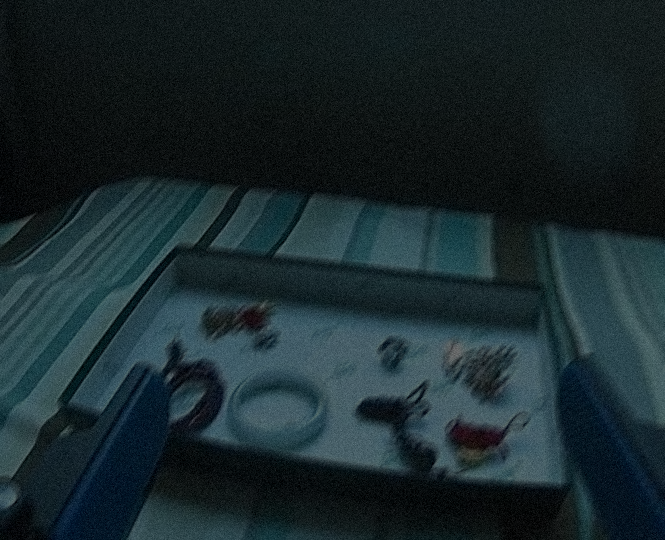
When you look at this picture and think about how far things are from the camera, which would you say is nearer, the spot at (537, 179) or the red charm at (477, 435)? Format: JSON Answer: {"answer": "red charm at (477, 435)"}
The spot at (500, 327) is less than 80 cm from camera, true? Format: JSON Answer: {"answer": true}
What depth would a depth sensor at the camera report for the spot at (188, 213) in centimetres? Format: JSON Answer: {"answer_cm": 70.1}
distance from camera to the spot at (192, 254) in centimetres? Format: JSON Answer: {"answer_cm": 54.1}
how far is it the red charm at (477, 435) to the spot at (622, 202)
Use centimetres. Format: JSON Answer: {"answer_cm": 66.6}
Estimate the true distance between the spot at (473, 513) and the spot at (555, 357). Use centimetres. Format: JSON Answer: {"answer_cm": 14.2}
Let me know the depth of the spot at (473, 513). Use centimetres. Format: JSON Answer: {"answer_cm": 34.3}
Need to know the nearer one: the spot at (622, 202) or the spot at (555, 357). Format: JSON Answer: {"answer": "spot at (555, 357)"}
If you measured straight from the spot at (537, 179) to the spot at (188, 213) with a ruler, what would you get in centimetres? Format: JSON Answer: {"answer_cm": 53.7}
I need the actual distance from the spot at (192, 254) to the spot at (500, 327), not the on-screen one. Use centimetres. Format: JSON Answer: {"answer_cm": 28.1}
